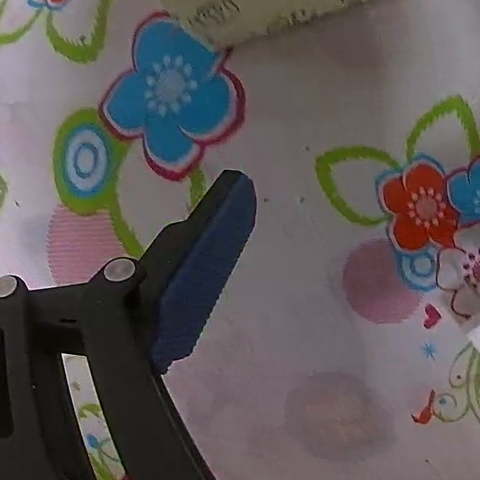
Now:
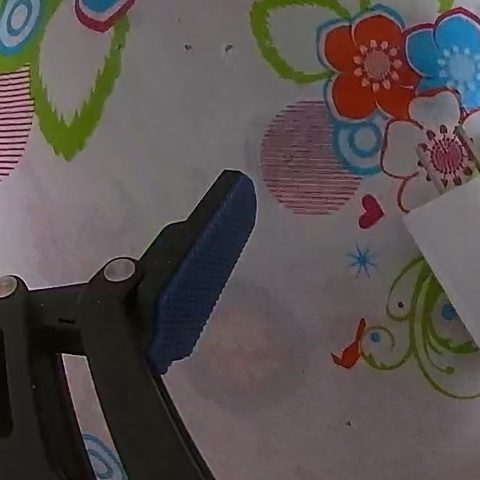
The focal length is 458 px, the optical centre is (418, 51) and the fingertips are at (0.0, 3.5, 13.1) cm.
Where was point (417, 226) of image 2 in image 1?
[466, 322]
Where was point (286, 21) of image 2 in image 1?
[348, 174]
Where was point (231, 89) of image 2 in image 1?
[310, 234]
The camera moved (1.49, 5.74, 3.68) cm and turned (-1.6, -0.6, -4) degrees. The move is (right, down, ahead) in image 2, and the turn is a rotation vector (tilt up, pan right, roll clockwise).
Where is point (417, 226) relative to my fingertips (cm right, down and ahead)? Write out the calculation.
Match in image 1: (466, 322)
Lens distortion: too large to triangulate
Estimated depth ≈ 10.4 cm
Right of the camera ≈ 0.0 cm
Down from the camera ≈ 4.2 cm
From the fingertips = (right, down, depth) - fingertips = (0.0, 4.2, 10.4) - (0.0, 3.5, 13.1) = (0.0, 0.7, -2.7) cm
If I closed now, would that point be between the fingertips? maybe
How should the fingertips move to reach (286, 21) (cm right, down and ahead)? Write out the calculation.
Match in image 1: (348, 174)
Lens distortion: small
Without the rotation = (348, 174) rotated by (1.6, 0.6, 4) degrees = (345, 155)
Disparity in y = 155 - 21 = 134 px
Pixels from centre = 155 - 51 = 104 px
Depth = (focal length × move down - pixels from centre × move ahead) / disparity = (458 × 5.74 - 104 × 3.68) / 134 = (2628.92 - 382.72) / 134 = 2246.2 / 134 = 16.8 cm
Right of the camera ≈ -5.0 cm
Down from the camera ≈ -1.1 cm
From the fingertips = (right, down, depth) - fingertips = (-5.0, -1.1, 16.8) - (0.0, 3.5, 13.1) = (-5.0, -4.6, 3.7) cm
If I closed now, would that point be between the fingertips? no
